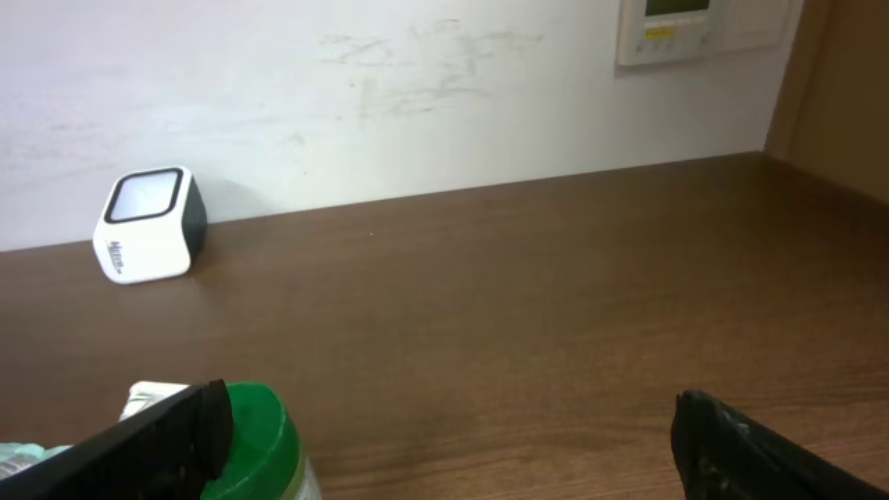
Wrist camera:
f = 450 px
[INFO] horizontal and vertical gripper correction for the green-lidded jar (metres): 0.07 to the left / 0.09 down
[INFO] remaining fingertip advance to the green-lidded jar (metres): 0.06
